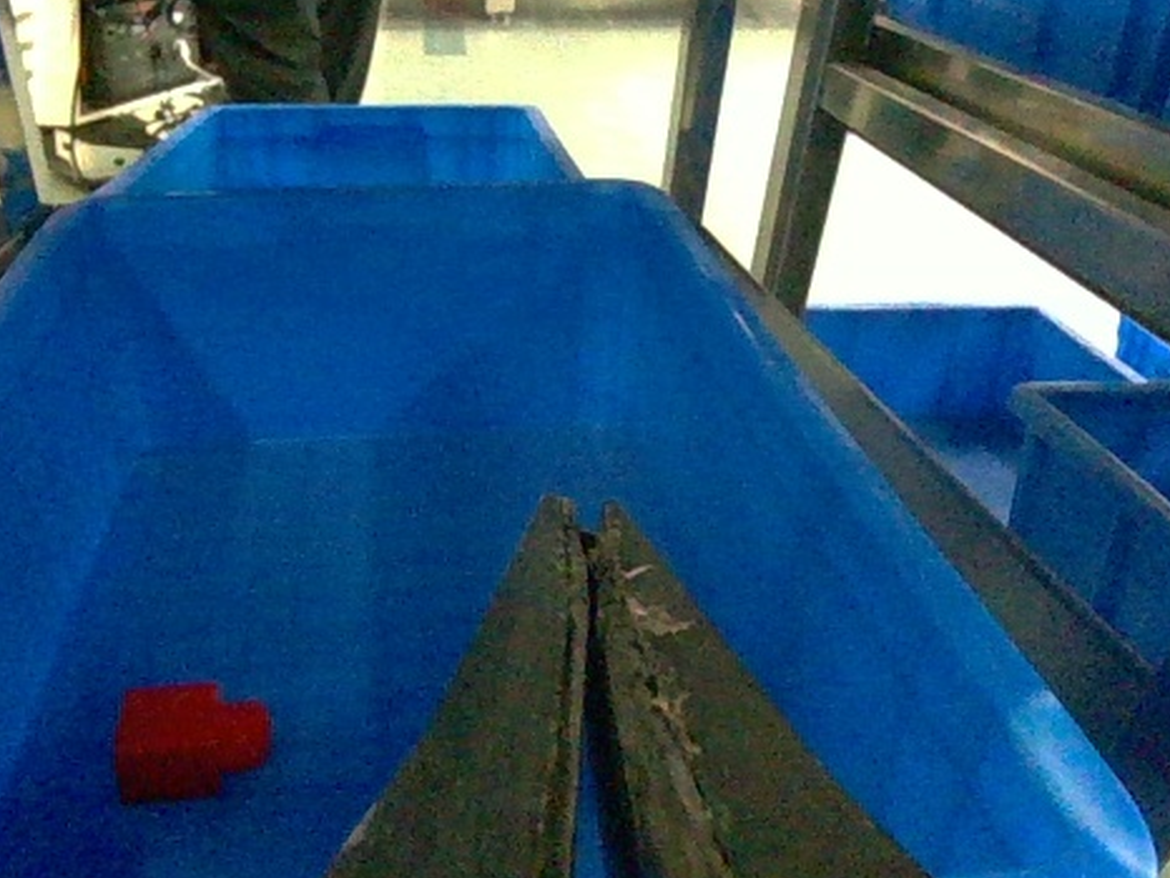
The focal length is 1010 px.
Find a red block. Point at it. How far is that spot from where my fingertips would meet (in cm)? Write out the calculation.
Where the fingertips would meet: pixel (560, 545), depth ≈ 10.1 cm
Red block: pixel (184, 738), depth ≈ 37.9 cm
Ahead = object depth - fingertip depth = 37.9 - 10.1 = 27.8 cm
Right of the fingertips ≈ -11.6 cm
Down from the fingertips ≈ 13.6 cm
Straight-line distance = √(ahead² + right² + down²) = √(27.8² + (-11.6)² + 13.6²) = 33.1 cm
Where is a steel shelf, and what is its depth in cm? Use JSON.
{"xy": [794, 121], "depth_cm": 96.1}
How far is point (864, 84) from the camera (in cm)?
86.1
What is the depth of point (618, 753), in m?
0.08
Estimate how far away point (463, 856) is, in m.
0.06
